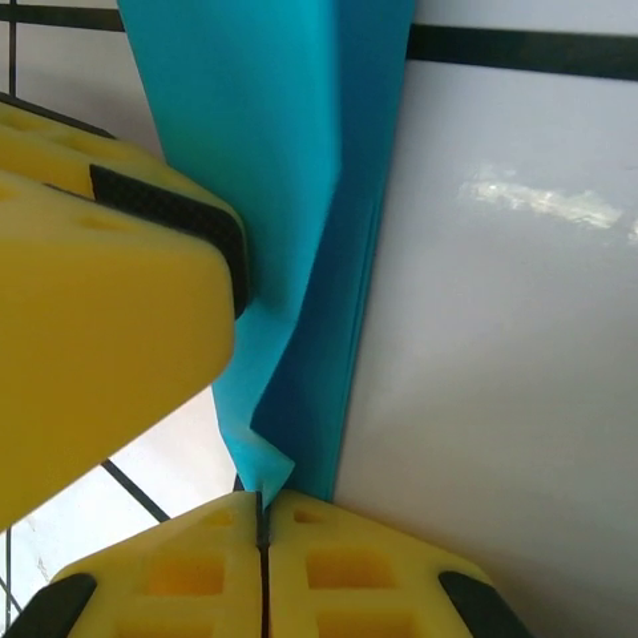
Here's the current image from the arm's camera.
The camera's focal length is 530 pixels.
1. How far is the paper at [269, 174] from where the fingertips are? A rough figure will do. Use a full sentence.
The distance from the fingertips to the paper at [269, 174] is 59 millimetres.
